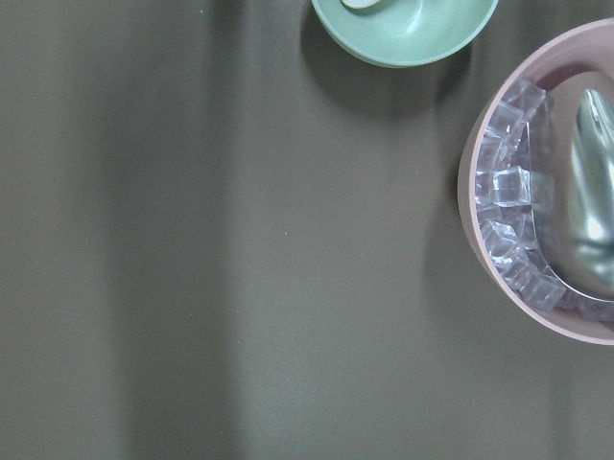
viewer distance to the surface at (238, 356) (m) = 0.357
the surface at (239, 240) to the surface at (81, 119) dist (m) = 0.152
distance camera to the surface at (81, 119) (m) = 0.340
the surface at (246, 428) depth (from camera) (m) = 0.361
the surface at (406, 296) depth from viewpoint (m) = 0.360
